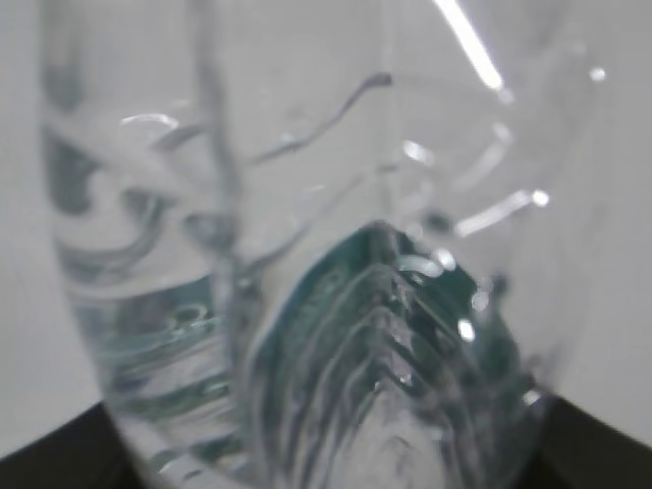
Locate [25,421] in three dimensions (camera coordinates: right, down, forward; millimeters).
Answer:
(-157, 102, 262)

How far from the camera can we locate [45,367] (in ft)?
0.89

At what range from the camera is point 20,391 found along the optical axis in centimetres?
25.8

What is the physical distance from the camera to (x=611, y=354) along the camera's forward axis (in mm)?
278

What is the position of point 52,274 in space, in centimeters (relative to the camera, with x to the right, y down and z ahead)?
(-14.9, 2.6, 27.2)

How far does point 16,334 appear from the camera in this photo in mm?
253

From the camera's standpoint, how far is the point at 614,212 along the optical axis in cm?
28.1

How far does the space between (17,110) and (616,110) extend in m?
0.31

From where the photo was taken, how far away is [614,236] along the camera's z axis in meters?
0.28

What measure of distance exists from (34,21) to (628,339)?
13.86 inches

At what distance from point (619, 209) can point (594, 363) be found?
0.09m

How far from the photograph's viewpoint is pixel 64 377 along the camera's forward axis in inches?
11.24

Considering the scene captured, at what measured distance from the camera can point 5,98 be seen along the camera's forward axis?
0.24 metres

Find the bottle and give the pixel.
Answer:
(306, 306)
